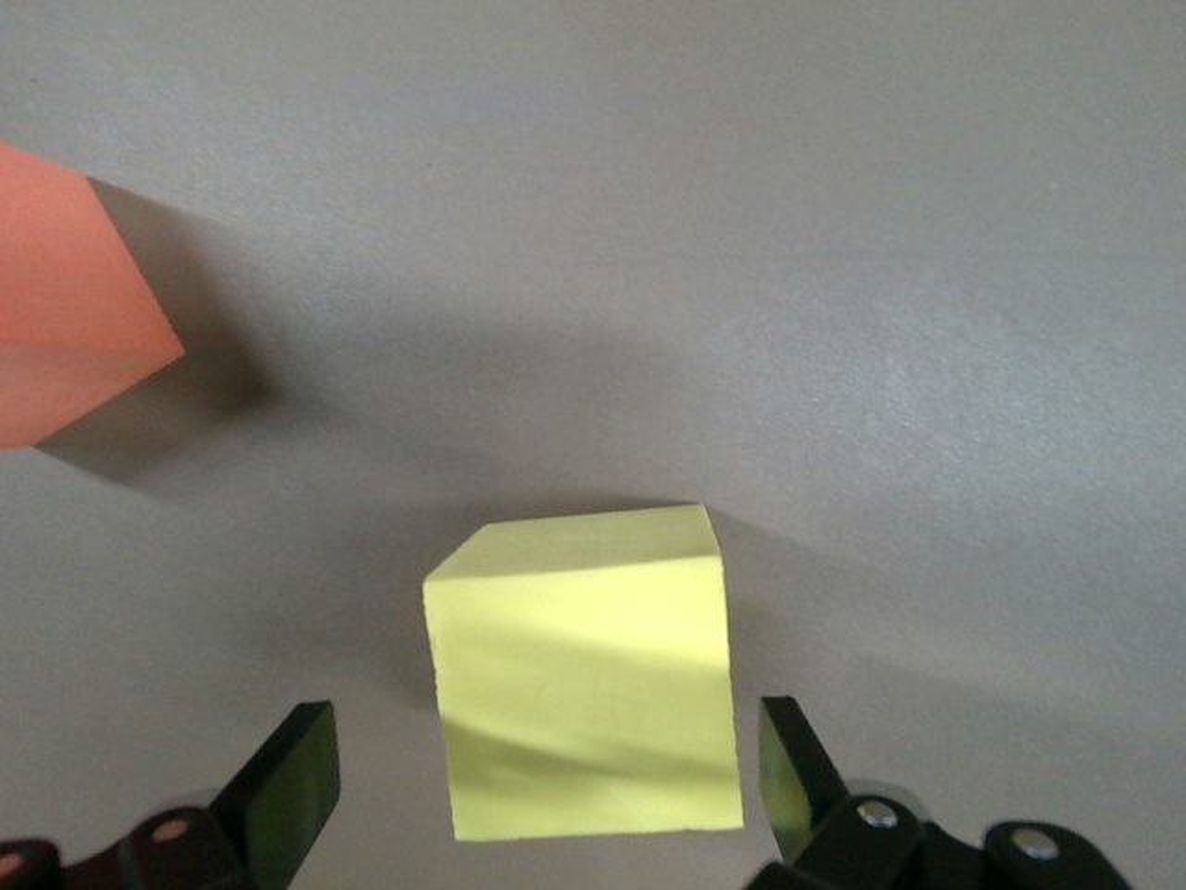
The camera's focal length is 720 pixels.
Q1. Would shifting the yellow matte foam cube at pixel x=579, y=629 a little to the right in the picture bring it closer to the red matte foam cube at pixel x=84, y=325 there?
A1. no

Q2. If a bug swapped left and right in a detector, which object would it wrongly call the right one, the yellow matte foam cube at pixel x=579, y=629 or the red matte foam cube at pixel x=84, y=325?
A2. the red matte foam cube

